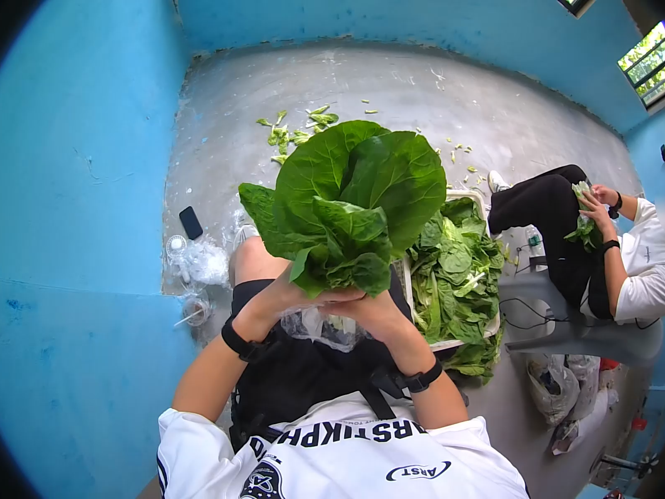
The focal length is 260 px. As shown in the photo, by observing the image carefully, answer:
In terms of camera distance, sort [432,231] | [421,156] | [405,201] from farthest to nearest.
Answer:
[432,231], [405,201], [421,156]

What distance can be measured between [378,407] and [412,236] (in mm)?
306

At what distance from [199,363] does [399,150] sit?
347 millimetres

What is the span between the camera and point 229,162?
1070 mm

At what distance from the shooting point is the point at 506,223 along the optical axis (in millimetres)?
925

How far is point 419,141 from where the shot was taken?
0.194 m

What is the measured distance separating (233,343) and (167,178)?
1.055 meters

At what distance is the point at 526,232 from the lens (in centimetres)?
114.0

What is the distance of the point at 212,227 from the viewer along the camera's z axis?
101.7cm

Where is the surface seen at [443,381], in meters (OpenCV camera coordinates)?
(0.167, 0.201, 0.324)

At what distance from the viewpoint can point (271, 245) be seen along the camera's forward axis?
31.6 centimetres

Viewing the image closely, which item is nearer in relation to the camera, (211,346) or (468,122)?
(211,346)

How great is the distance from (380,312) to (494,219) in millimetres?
969

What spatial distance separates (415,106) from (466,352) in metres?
1.279

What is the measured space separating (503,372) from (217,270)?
1332mm

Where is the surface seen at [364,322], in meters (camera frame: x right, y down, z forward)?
(0.040, 0.093, 0.313)

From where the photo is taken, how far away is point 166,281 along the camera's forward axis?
2.948ft

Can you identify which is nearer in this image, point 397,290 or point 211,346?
point 211,346

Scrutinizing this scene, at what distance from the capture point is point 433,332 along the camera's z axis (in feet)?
2.430

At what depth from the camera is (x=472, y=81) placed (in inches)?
53.32

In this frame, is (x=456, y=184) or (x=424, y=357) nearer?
(x=424, y=357)

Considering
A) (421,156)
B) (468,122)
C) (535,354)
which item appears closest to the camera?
(421,156)

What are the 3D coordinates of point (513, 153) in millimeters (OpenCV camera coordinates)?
(1134, -617, 1234)
